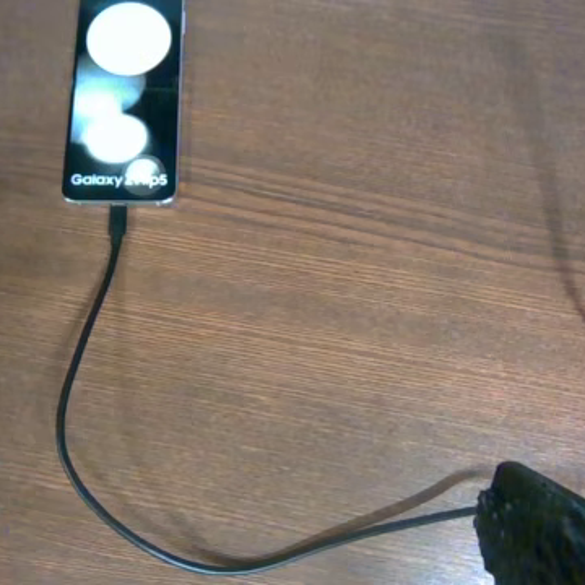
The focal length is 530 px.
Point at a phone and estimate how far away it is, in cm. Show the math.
Position in the image: (122, 127)
Edges: (71, 99), (179, 103)
Apparent span = √((179 − 71)² + (103 − 99)²) = 108 px
Physical span ≈ 7.1 cm
Depth = focal length × physical span ÷ apparent span = 530 × 7.1 ÷ 108 = 34.8 cm
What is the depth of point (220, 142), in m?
0.345
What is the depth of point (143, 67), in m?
0.351
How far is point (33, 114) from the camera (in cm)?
34.8
